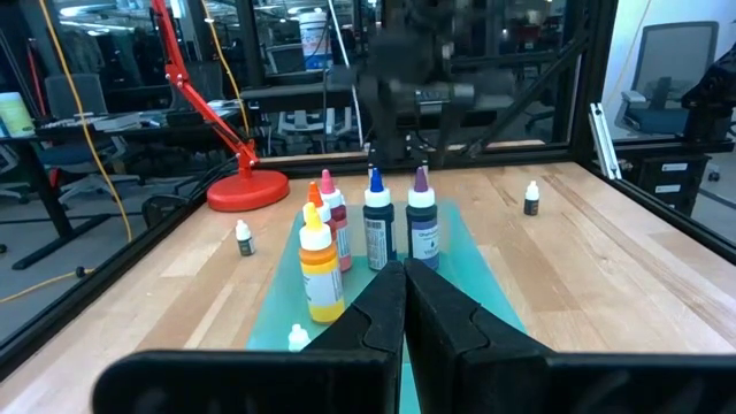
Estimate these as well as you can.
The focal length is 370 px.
- closer to viewer pixel [657, 106] vs pixel [613, 338]: pixel [613, 338]
- range to pixel [206, 206] (inches): 26.2
- food coloring position in the image: [370, 230]
